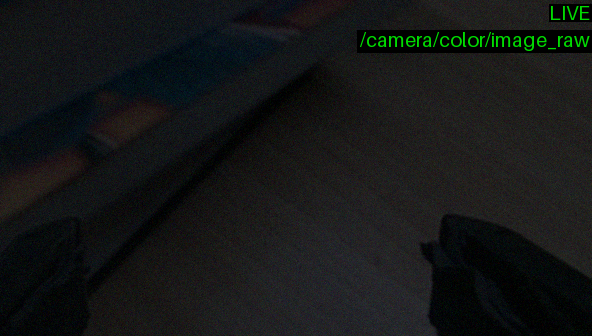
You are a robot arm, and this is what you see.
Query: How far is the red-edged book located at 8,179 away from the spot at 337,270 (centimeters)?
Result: The red-edged book located at 8,179 and the spot at 337,270 are 12.1 cm apart.
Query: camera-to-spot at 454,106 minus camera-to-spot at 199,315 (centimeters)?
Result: In this image, the spot at 454,106 is behind the spot at 199,315 by roughly 8.3 cm.
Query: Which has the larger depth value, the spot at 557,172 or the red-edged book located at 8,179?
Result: Between the spot at 557,172 and the red-edged book located at 8,179, the one lying at greater depth is the spot at 557,172.
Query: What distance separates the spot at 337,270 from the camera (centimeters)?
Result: Along the camera's viewing axis, the spot at 337,270 is 19.3 cm out.
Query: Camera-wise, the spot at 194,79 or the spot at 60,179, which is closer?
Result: For the spot at 194,79 versus the spot at 60,179, closer to the camera is the spot at 60,179.
